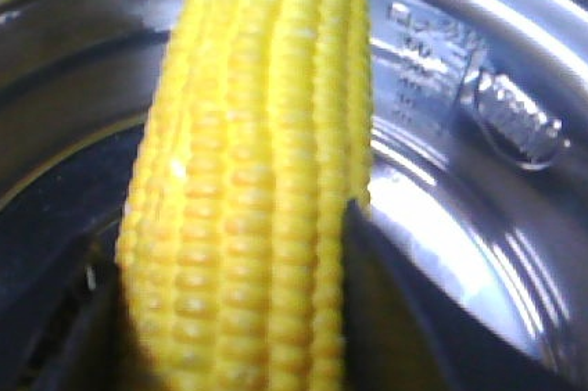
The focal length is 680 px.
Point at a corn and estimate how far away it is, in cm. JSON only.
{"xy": [254, 158], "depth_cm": 10.2}
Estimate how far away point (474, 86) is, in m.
0.179
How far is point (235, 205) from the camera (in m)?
0.098
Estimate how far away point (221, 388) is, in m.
0.086
